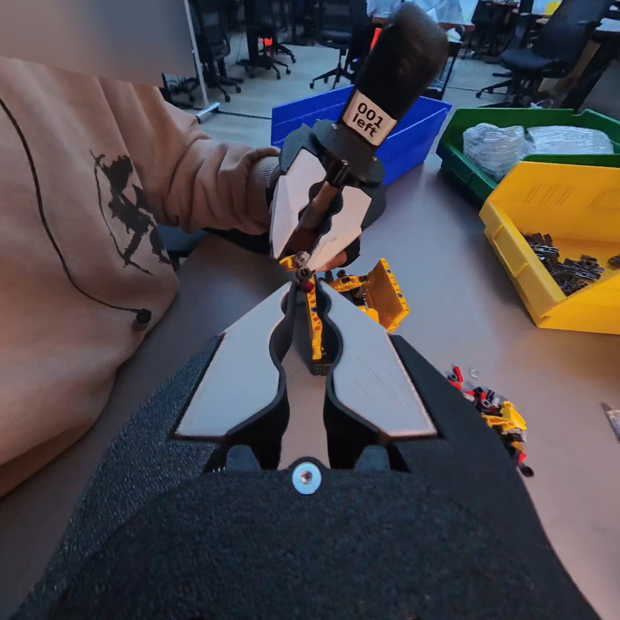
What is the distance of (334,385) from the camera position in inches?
3.00

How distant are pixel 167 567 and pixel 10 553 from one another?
245 mm

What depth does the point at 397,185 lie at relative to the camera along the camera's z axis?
507 millimetres

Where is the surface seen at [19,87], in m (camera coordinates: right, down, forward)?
(-0.192, -0.147, 0.172)

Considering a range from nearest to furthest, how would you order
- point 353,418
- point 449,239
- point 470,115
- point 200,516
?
1. point 200,516
2. point 353,418
3. point 449,239
4. point 470,115

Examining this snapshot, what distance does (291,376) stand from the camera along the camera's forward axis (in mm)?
255

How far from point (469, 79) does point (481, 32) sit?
163.4 centimetres

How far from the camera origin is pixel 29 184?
173 mm

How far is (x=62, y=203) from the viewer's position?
0.634ft

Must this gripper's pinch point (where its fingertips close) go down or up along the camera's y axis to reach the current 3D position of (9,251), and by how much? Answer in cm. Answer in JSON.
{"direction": "up", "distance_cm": 2.2}

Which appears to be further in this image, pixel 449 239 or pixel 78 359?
pixel 449 239

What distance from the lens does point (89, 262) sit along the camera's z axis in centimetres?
21.3

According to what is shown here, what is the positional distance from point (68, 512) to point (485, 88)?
490.1 centimetres

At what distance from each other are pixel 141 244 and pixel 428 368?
293 millimetres

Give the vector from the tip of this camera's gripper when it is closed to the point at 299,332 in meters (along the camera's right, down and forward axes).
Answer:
(-0.011, 0.040, 0.134)

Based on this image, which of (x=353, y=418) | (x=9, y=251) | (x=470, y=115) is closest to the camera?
(x=353, y=418)

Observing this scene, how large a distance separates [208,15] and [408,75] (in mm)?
3813

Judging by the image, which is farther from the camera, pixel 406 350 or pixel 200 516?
pixel 406 350

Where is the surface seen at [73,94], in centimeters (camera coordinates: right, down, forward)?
(-19.5, -17.7, 21.4)

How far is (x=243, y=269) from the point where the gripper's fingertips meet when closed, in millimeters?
214

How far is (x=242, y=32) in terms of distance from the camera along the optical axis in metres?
4.237

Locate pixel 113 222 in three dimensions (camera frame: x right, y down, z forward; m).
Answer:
(-0.180, -0.080, 0.238)

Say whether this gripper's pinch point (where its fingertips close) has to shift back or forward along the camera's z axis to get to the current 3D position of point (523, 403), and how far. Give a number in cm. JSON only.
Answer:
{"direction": "forward", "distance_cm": 9.4}

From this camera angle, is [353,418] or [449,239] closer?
[353,418]

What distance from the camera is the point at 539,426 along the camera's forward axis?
234 mm

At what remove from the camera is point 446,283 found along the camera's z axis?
0.344m

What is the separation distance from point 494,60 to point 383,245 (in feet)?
22.200
